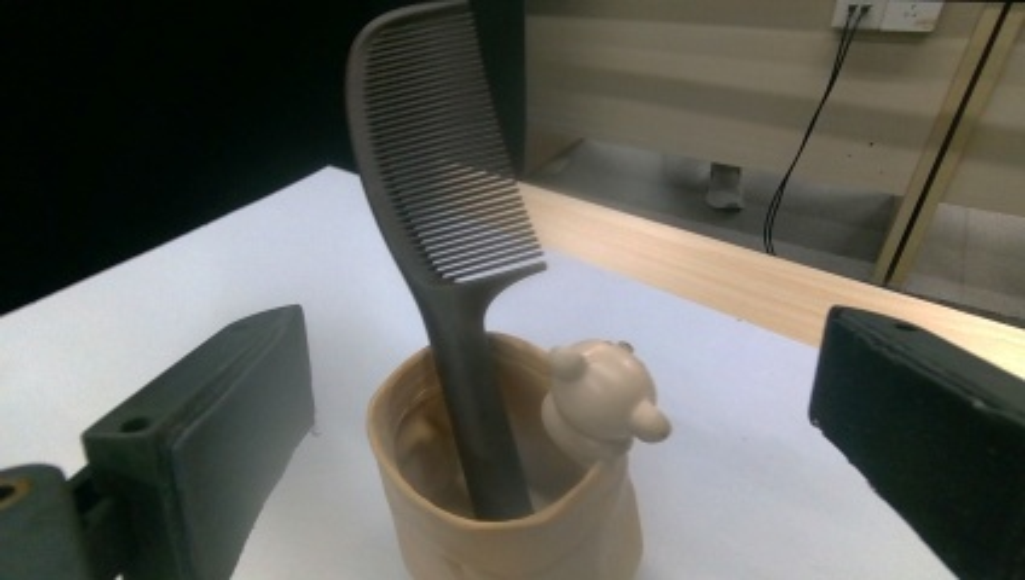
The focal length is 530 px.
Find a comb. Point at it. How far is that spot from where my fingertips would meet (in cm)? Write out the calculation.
Where the fingertips would meet: at (553, 319), depth ≈ 11.2 cm
Comb: at (431, 155), depth ≈ 18.2 cm
Ahead = object depth − fingertip depth = 18.2 − 11.2 = 7.0 cm
Right of the fingertips ≈ -3.7 cm
Down from the fingertips ≈ -5.3 cm
Distance = √(ahead² + right² + down²) = √(7.0² + (-3.7)² + (-5.3)²) = 9.5 cm
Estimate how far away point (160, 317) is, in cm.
33.9
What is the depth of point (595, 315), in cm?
30.0
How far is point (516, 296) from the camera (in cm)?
32.1
